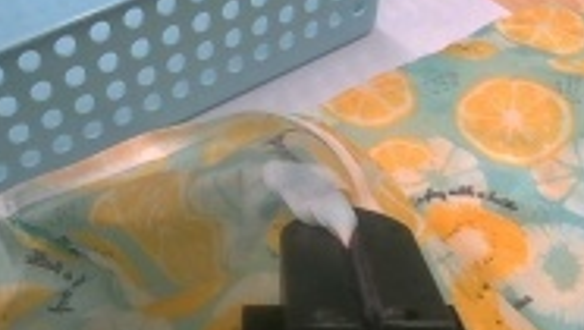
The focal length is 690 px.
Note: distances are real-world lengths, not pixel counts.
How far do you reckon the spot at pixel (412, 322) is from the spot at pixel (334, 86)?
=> Around 11.0 inches, point to point.
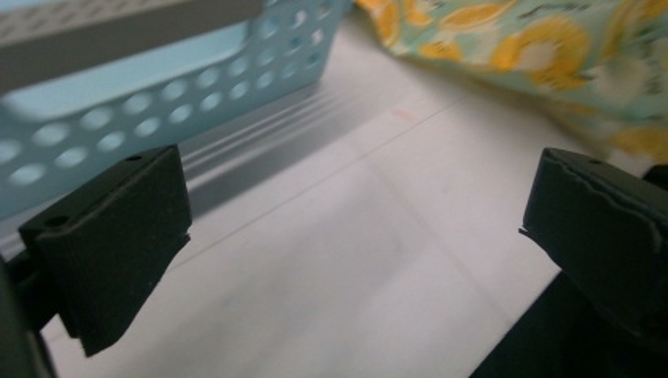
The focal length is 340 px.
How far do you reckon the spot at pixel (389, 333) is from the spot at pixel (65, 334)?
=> Around 4.6 inches, point to point.
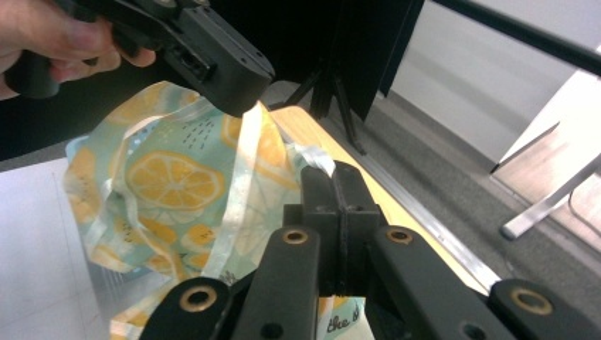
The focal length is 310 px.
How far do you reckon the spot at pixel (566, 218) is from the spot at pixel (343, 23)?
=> Around 53.5 inches, point to point.
